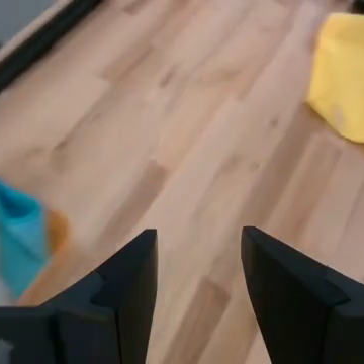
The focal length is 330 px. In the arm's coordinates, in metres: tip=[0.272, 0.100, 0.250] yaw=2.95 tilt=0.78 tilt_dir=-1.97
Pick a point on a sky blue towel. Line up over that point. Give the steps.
Sky blue towel: at (13, 218)
Spot straight below the gripper: (130, 301)
Error right in the picture ≈ -0.109 m
Error up in the picture ≈ 0.060 m
Picture right, in the arm's axes = (cos(yaw), sin(yaw)) = (cos(2.95), sin(2.95)) = (-0.982, 0.190)
Picture up, in the arm's axes = (-sin(yaw), cos(yaw)) = (-0.190, -0.982)
Move = error right × picture right + error up × picture up = -0.109 × (-0.982, 0.190) + 0.060 × (-0.190, -0.982) = (0.096, -0.080) m
New position = tip + move = (0.272, 0.100) + (0.096, -0.080) = (0.368, 0.020) m
Length of the move = √(0.096² + (-0.080)²) = 0.125 m
Lined up before moving (within 0.02 m)? 0.125 ≥ 0.02, so no
